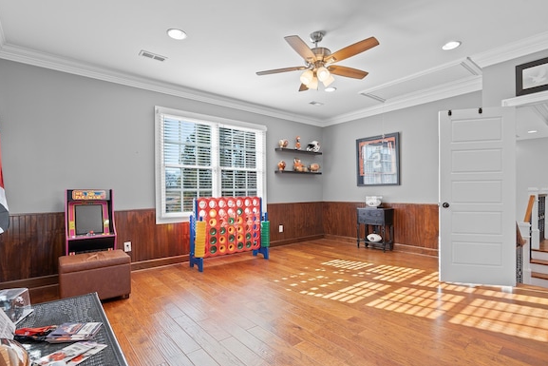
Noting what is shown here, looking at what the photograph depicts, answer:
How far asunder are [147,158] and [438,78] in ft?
14.0

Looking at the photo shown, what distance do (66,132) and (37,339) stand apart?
10.8ft

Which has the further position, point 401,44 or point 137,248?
point 137,248

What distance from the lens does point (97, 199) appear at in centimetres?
331

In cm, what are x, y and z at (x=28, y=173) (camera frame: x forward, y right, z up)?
(321, -278, 11)

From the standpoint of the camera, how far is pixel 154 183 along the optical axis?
4123mm

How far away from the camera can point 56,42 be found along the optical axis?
3.00m

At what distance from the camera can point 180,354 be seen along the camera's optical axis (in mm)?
1896

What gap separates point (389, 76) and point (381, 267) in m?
2.67

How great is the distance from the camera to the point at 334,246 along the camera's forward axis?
5503mm

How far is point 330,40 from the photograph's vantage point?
303cm

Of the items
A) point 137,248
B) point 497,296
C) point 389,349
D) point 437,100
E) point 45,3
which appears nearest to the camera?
point 389,349

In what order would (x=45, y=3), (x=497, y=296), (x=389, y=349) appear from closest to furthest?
1. (x=389, y=349)
2. (x=45, y=3)
3. (x=497, y=296)

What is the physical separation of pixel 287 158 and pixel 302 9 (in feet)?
11.5

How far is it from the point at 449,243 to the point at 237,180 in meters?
3.31

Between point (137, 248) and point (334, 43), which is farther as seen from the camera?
point (137, 248)

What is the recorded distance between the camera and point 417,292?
3.04 metres

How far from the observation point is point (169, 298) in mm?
2886

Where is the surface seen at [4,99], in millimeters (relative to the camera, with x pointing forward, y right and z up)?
(3098, -2937, 909)

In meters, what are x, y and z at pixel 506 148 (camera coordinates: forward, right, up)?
(3.13, 2.50, 0.37)

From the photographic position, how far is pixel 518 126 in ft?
19.2

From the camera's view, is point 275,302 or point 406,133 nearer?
point 275,302

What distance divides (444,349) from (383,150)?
3.96 meters
